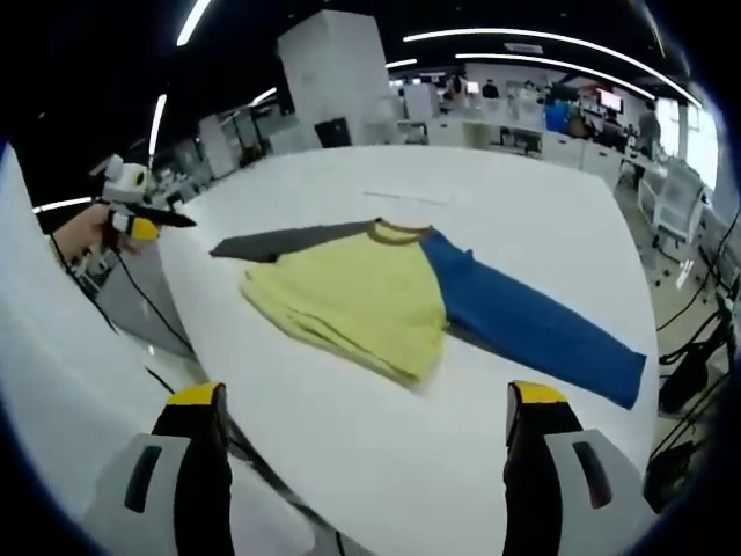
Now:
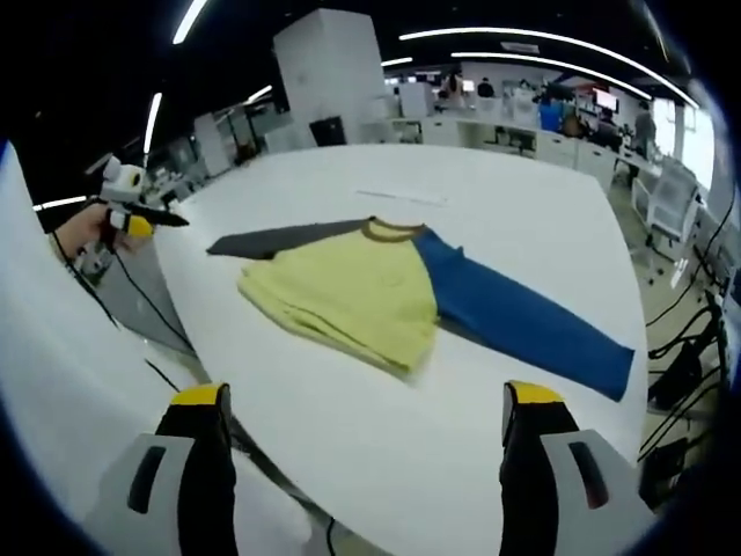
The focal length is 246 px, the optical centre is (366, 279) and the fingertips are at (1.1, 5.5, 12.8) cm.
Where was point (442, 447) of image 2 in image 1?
[450, 458]
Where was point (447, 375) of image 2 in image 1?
[456, 384]
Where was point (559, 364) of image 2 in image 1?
[572, 372]
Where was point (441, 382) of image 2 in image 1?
[450, 392]
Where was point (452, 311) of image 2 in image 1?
[461, 316]
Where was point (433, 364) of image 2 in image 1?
[443, 372]
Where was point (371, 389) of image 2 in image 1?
[376, 399]
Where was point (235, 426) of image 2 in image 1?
[234, 431]
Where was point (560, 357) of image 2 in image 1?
[573, 365]
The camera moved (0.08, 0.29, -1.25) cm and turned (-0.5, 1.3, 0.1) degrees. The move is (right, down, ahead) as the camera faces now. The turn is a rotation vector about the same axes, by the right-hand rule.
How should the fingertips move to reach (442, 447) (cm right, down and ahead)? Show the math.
Same point in image 1: (450, 458)
Lens distortion: too large to triangulate
Depth ≈ 18.7 cm
Right of the camera ≈ 7.3 cm
Down from the camera ≈ 16.2 cm
From the fingertips = (right, down, depth) − fingertips = (7.3, 16.2, 18.7) − (1.1, 5.5, 12.8) = (6.2, 10.7, 5.9) cm
Between the fingers? no
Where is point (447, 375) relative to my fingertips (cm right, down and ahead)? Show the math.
Same point in image 1: (456, 384)
Lens distortion: too large to triangulate
Depth ≈ 24.7 cm
Right of the camera ≈ 8.9 cm
Down from the camera ≈ 10.7 cm
From the fingertips = (right, down, depth) − fingertips = (8.9, 10.7, 24.7) − (1.1, 5.5, 12.8) = (7.8, 5.2, 11.9) cm
Between the fingers? no
